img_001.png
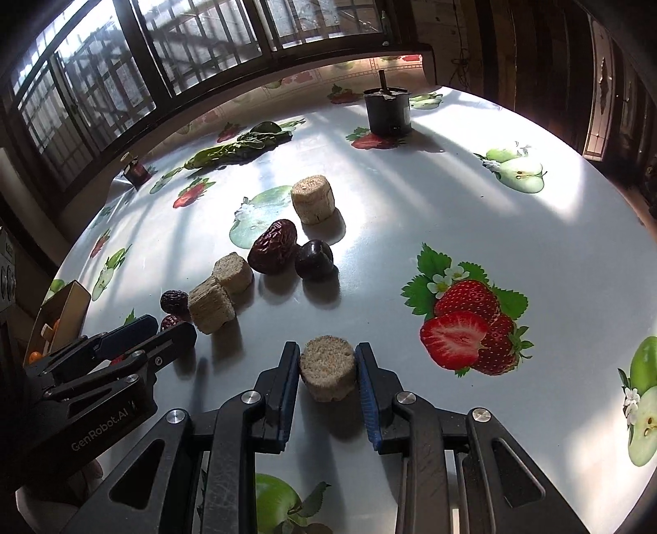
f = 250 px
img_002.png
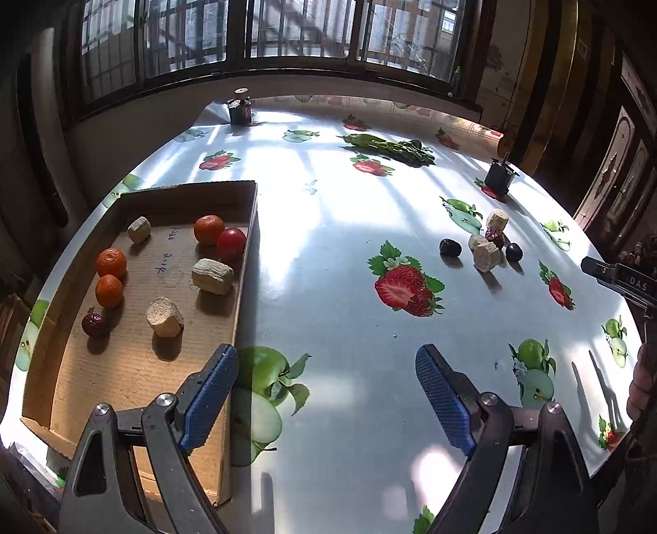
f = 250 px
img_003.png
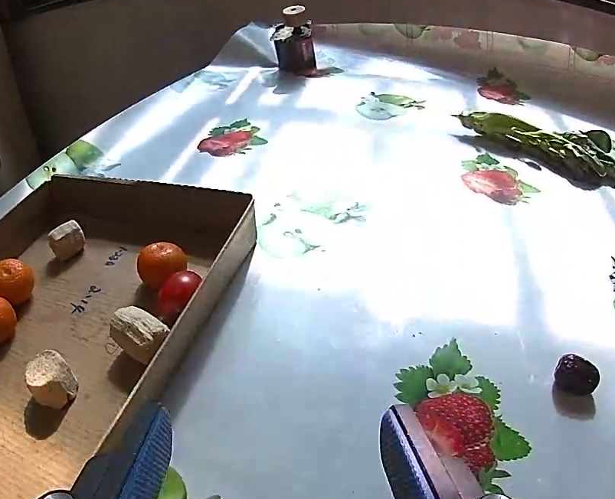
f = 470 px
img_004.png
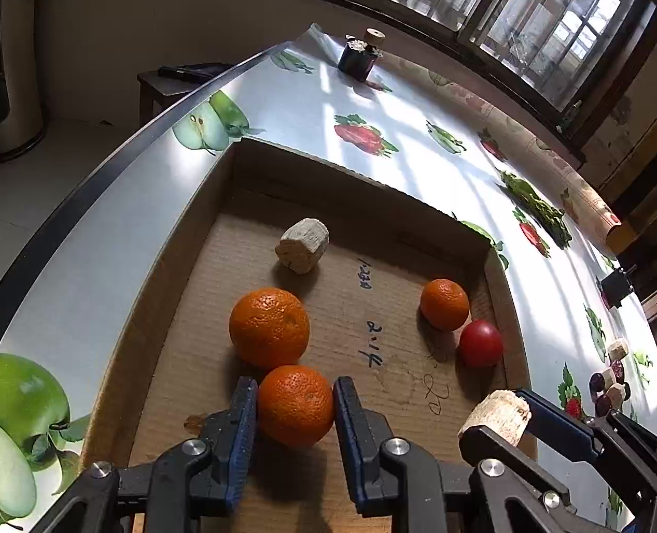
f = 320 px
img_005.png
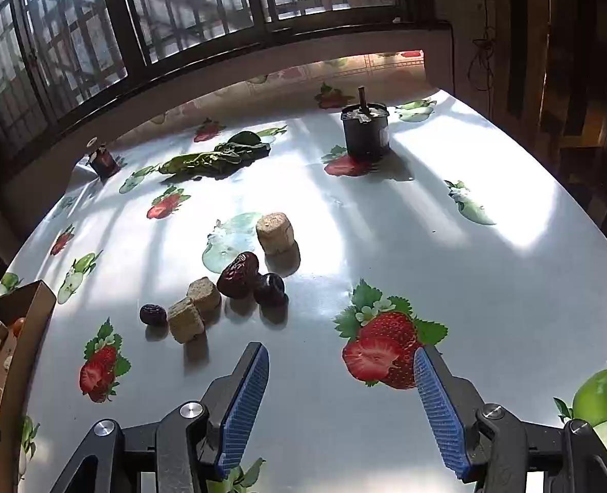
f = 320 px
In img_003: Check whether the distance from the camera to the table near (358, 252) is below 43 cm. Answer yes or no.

Yes

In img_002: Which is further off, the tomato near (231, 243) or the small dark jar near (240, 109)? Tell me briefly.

The small dark jar, I'd say.

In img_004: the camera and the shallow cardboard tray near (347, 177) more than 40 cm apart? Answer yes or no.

No

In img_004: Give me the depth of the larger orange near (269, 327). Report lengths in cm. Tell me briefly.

I'd say 12.2 cm.

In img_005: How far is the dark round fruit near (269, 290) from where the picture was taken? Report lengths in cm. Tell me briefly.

Somewhere near 24.1 cm.

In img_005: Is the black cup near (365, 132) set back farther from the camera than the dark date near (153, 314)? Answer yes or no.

Yes

